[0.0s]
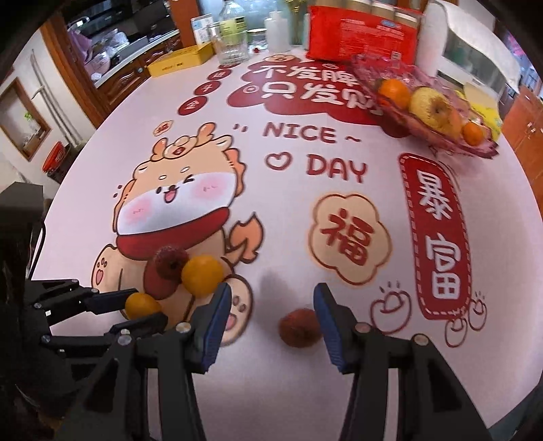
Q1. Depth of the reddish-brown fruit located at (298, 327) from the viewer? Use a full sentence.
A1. The z-distance from the camera to the reddish-brown fruit located at (298, 327) is 12.7 cm.

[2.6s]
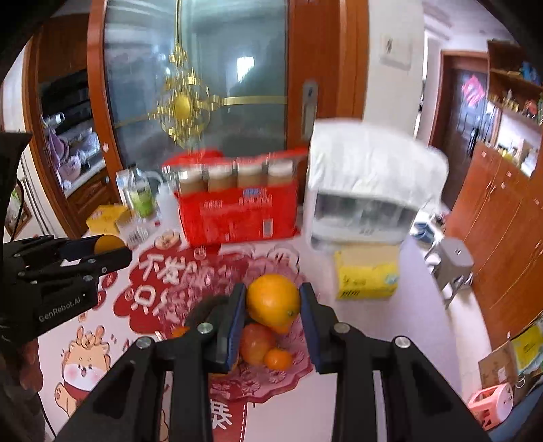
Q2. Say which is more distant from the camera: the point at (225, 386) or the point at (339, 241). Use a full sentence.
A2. Of the point at (225, 386) and the point at (339, 241), the one sitting further away is the point at (339, 241).

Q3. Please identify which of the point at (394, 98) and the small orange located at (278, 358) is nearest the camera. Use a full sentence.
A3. In the depth comparison of the point at (394, 98) and the small orange located at (278, 358), the closer one is the small orange located at (278, 358).

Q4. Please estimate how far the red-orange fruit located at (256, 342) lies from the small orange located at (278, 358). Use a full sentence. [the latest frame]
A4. Taking depth into account, the red-orange fruit located at (256, 342) and the small orange located at (278, 358) are 4.2 cm apart.

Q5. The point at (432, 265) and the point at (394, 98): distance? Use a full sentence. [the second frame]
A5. The point at (394, 98) lies at a distance from the point at (432, 265) of about 118.8 cm.

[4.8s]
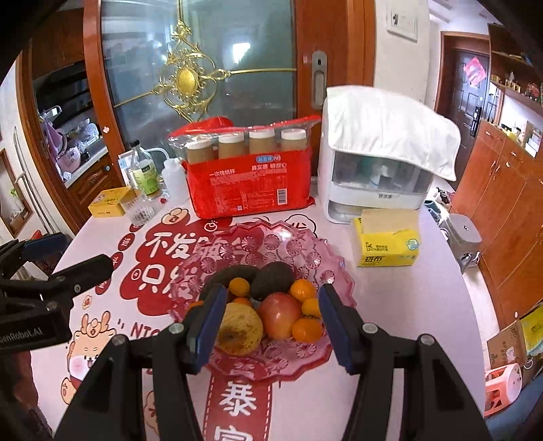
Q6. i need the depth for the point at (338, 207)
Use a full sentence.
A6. Relative to the camera, the point at (338, 207) sits at a depth of 41.9 cm.

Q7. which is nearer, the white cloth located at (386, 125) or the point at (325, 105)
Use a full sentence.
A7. Comparing how far the white cloth located at (386, 125) and the point at (325, 105) are from the camera, the nearer is the white cloth located at (386, 125).

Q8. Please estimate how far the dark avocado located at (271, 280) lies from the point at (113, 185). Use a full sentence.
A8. Taking depth into account, the dark avocado located at (271, 280) and the point at (113, 185) are 167.2 cm apart.

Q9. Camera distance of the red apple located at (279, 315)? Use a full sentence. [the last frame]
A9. Along the camera's viewing axis, the red apple located at (279, 315) is 26.0 cm out.

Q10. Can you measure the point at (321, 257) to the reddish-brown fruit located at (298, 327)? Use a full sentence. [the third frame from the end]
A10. The point at (321, 257) and the reddish-brown fruit located at (298, 327) sit about 6.6 cm from each other.

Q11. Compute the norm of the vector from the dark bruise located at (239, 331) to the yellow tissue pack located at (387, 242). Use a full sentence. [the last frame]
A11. The Euclidean distance from the dark bruise located at (239, 331) to the yellow tissue pack located at (387, 242) measures 29.6 cm.

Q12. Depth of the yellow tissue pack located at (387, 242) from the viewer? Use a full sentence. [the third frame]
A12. The camera is separated from the yellow tissue pack located at (387, 242) by 34.4 cm.

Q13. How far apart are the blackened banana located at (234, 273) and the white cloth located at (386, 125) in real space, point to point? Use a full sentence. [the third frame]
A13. A straight line from the blackened banana located at (234, 273) to the white cloth located at (386, 125) would be 35.3 cm long.

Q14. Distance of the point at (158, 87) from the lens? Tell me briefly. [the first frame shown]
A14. The point at (158, 87) is at a depth of 36.0 cm.

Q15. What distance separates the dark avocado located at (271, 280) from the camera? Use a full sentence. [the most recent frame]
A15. The camera is separated from the dark avocado located at (271, 280) by 30.5 cm.

